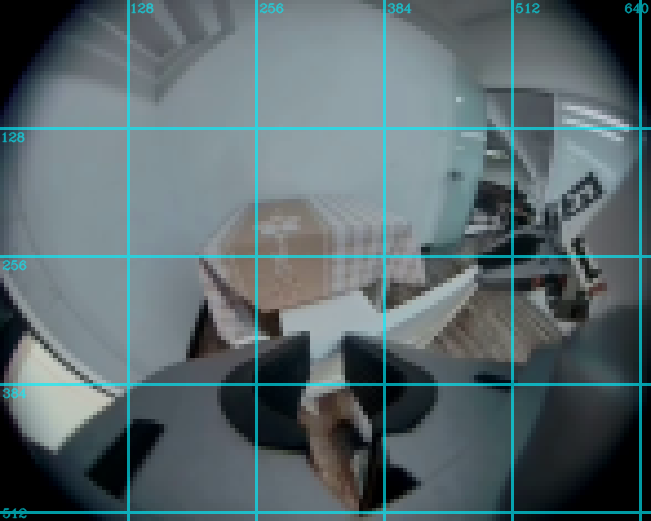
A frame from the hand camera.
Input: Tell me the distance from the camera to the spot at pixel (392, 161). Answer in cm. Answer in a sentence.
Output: Measured from the camera, the spot at pixel (392, 161) is 107.9 cm away.
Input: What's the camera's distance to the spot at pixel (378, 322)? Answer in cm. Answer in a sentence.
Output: In camera coordinates, the spot at pixel (378, 322) has a depth of 12.5 cm.
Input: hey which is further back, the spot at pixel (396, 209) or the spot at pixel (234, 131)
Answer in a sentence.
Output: Of the pair the spot at pixel (396, 209) and the spot at pixel (234, 131), the one farther out is the spot at pixel (396, 209).
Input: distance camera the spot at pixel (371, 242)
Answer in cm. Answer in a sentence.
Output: The estimated depth of the spot at pixel (371, 242) from the camera is 56.1 cm.
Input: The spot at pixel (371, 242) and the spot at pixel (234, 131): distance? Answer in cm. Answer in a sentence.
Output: The actual distance between the spot at pixel (371, 242) and the spot at pixel (234, 131) is close to 100.9 cm.
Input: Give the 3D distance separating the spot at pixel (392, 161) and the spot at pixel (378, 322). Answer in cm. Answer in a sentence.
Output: The 3D distance between the spot at pixel (392, 161) and the spot at pixel (378, 322) comes to 137.6 cm.
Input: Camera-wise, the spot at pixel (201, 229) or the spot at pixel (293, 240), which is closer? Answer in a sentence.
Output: The spot at pixel (201, 229) and the spot at pixel (293, 240) differ in depth, and the closer of them is the spot at pixel (293, 240).
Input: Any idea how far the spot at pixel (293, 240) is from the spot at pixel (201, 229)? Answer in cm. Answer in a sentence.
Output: The spot at pixel (293, 240) and the spot at pixel (201, 229) are 87.6 cm apart.
